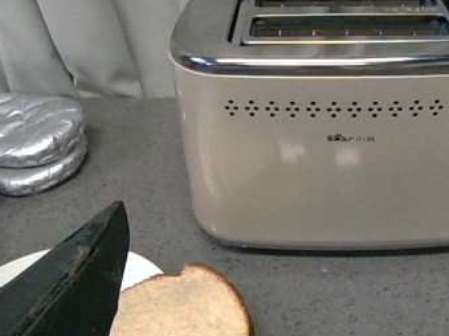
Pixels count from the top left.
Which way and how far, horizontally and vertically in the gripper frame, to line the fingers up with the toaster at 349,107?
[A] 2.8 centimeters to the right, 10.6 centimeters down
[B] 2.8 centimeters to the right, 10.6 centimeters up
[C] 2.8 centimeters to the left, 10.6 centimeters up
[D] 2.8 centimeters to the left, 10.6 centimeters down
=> A
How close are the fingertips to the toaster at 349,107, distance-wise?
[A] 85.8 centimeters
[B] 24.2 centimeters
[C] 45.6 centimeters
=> B
